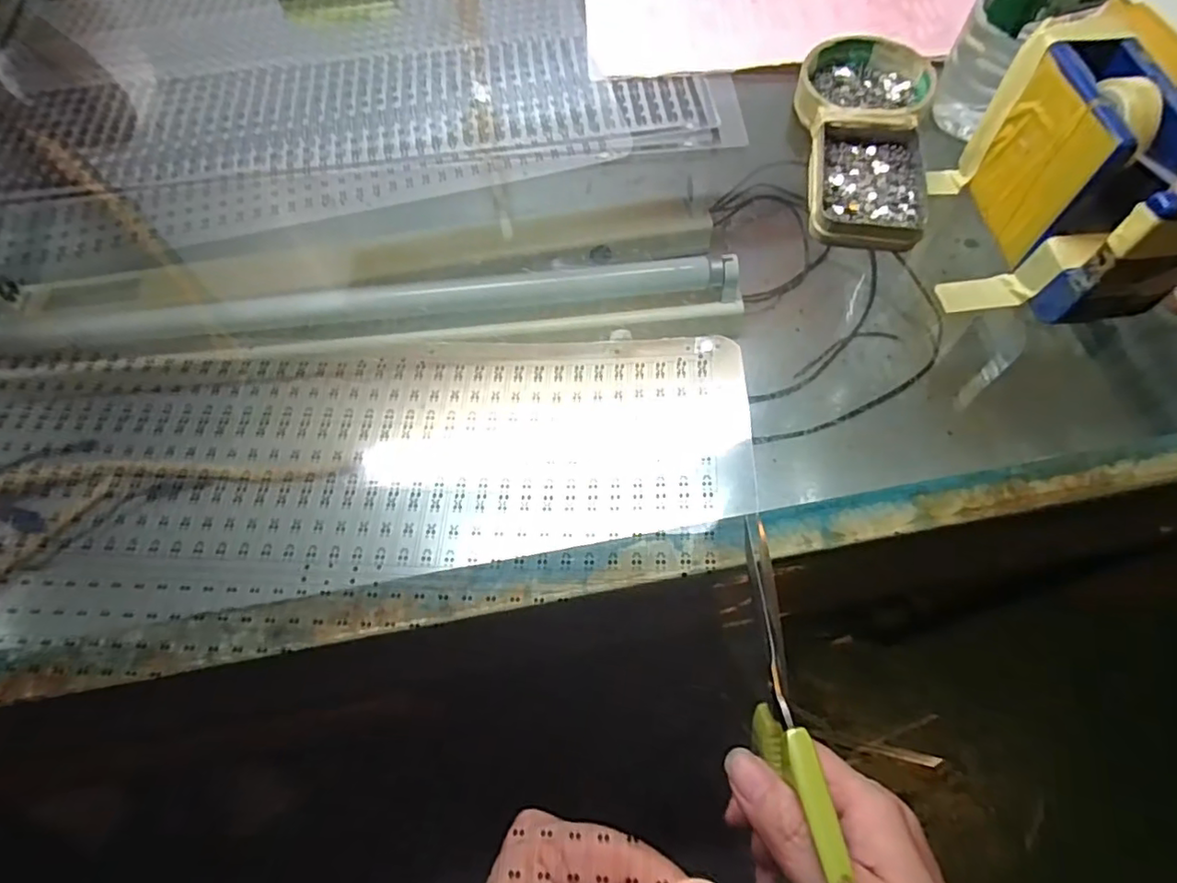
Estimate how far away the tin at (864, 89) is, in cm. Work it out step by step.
Edges: (796, 85), (937, 79)
Physical size: about 9.2 cm
Apparent size = sqrt((937 - 796)^2 + (85 - 79)^2) = 141 px
Focal length: about 590 px
Depth = focal length * physical size / apparent size = 590 * 9.2 / 141 = 38.5 cm
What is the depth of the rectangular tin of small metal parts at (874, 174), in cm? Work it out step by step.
Edges: (873, 113), (873, 250)
Physical size: about 8.1 cm
Apparent size = 250 - 113 = 137 px
Depth = focal length * physical size / apparent size = 590 * 8.1 / 137 = 34.9 cm
